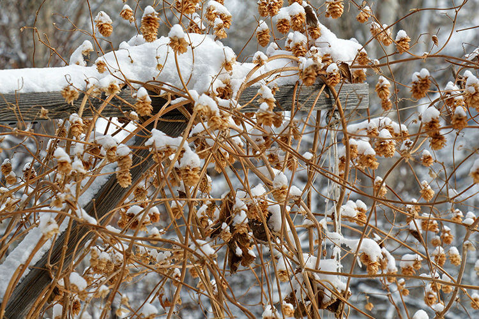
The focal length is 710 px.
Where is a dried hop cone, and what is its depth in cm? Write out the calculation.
Pixel: (149, 24)
Opposite edges: (149, 41), (150, 6)
Span in the image = sqrt((150 - 149)^2 + (41 - 6)^2) = 35 px
Actual span ≈ 4.8 cm
Depth = focal length * actual span / span in the image = 710 * 4.8 / 35 = 97.4 cm
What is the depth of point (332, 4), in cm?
111.6
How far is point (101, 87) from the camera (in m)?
0.952
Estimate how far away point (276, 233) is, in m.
1.028
